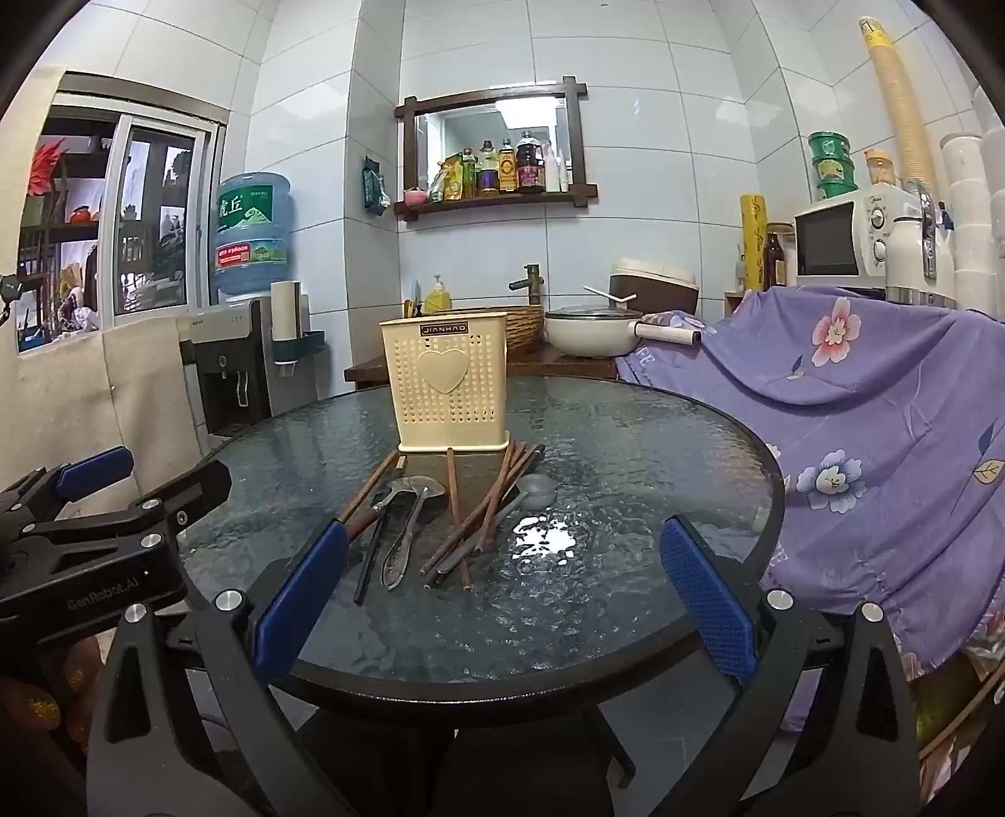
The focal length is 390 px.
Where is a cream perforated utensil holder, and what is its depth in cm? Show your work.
Position in the image: (445, 361)
Edges: (443, 314), (446, 449)
Span in the image = √((446 − 443)² + (449 − 314)²) = 135 px
Real span ≈ 15.6 cm
Distance from the camera = focal length × real span / span in the image = 390 × 15.6 / 135 = 45.1 cm
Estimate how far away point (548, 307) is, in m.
1.410
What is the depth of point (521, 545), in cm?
27.6
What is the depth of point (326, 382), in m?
1.204
